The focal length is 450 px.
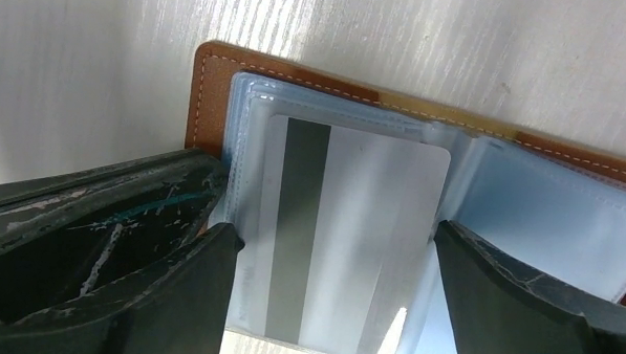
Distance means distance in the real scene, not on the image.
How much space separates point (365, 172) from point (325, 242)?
0.030 metres

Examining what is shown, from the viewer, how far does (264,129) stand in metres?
0.144

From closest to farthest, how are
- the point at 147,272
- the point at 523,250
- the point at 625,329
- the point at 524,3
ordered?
1. the point at 625,329
2. the point at 147,272
3. the point at 524,3
4. the point at 523,250

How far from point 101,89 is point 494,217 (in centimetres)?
13.4

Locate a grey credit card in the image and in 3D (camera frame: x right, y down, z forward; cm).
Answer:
(349, 229), at (1.3, 1.8, 15.3)

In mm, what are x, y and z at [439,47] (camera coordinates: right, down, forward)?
(37, -37, 129)

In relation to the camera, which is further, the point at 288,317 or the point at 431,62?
the point at 288,317

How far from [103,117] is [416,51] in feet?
0.343

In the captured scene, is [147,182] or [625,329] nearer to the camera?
[625,329]

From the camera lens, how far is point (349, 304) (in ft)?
0.542

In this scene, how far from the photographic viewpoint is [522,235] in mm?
143

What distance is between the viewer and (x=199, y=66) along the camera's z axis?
14.3 centimetres

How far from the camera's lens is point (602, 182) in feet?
0.441

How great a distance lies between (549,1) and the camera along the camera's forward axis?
12.0cm

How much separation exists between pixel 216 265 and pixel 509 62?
0.330 ft

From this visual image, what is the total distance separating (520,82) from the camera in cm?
12.9

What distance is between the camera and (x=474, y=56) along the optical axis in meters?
0.128

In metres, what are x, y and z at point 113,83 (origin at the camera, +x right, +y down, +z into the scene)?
(-0.064, -0.030, 0.150)
